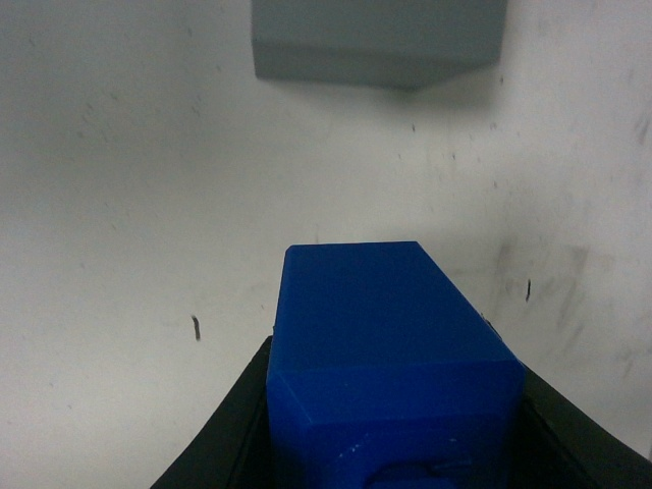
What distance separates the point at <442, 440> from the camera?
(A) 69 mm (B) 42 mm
A
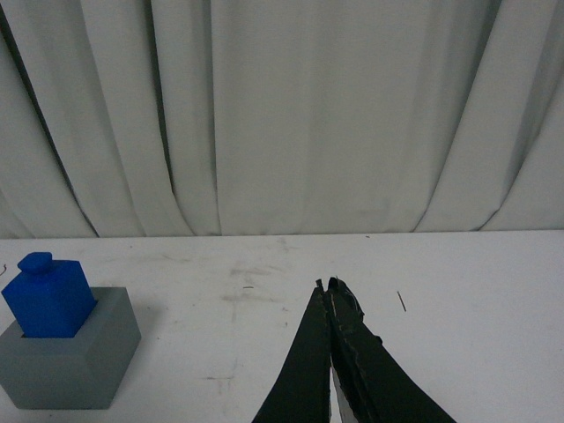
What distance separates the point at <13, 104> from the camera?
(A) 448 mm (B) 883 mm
A
